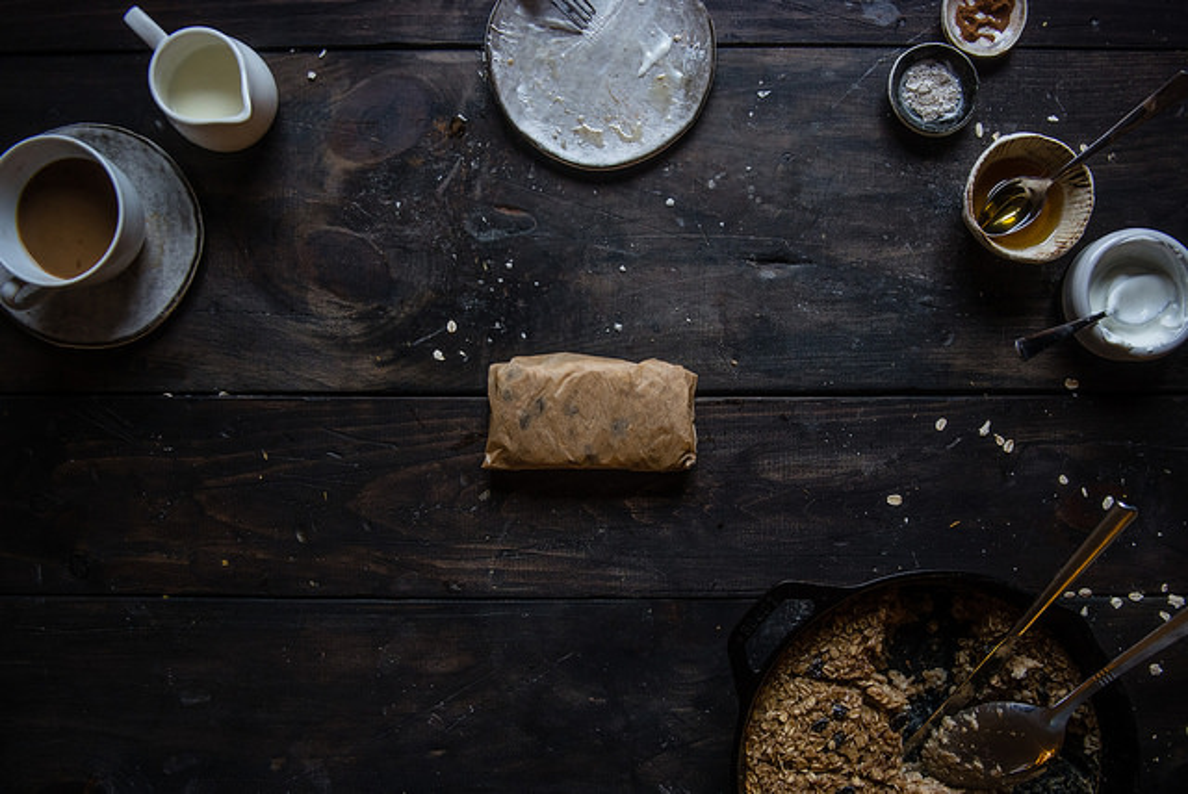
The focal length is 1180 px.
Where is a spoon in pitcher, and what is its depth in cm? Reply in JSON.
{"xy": [1118, 307], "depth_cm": 79.6}
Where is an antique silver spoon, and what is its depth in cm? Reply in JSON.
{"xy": [1029, 616], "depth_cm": 71.3}
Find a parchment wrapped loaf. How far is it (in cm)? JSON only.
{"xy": [591, 414], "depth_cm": 77.8}
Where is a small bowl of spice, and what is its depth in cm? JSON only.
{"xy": [932, 89], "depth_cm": 81.0}
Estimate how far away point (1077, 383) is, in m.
0.808
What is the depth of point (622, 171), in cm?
81.1
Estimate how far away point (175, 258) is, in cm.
80.5
